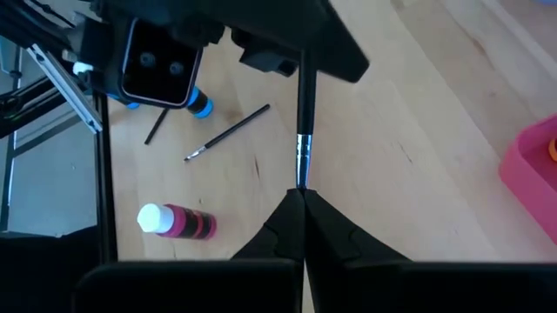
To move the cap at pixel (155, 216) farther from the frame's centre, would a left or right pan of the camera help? Right.
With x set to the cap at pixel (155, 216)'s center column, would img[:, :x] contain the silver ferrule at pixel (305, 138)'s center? No.
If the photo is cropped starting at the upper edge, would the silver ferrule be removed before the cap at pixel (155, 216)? Yes.
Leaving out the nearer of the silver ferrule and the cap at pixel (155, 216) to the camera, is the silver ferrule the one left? No.
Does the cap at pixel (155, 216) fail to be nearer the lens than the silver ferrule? Yes.
